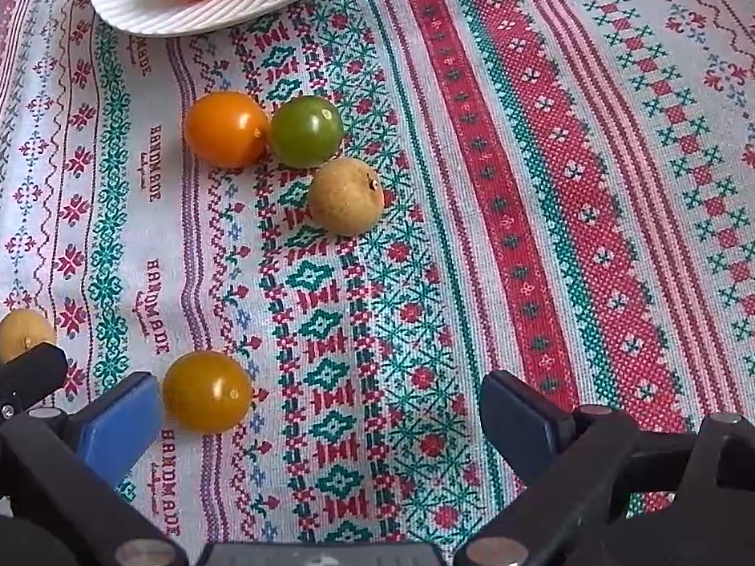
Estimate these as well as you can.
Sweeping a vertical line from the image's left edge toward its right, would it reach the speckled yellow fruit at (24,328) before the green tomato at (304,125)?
yes
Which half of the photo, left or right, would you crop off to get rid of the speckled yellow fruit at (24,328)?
left
